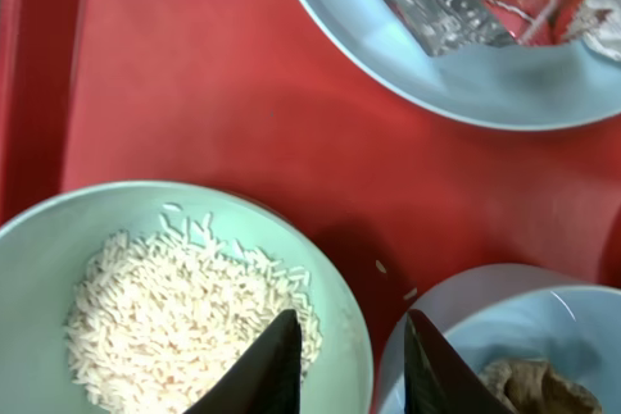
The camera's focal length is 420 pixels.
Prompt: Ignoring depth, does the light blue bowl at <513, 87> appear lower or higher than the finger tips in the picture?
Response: Higher

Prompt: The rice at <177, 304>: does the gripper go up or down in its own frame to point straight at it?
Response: Down

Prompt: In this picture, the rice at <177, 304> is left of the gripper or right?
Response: Left

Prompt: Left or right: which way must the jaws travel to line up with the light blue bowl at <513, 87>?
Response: Right

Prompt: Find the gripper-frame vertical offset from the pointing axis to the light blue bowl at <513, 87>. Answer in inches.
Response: 1.5 inches up

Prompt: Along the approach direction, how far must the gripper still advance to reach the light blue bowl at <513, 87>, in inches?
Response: 3.3 inches

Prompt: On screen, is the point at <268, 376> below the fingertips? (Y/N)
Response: Y

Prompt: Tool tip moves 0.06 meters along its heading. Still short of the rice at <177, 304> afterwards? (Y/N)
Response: N

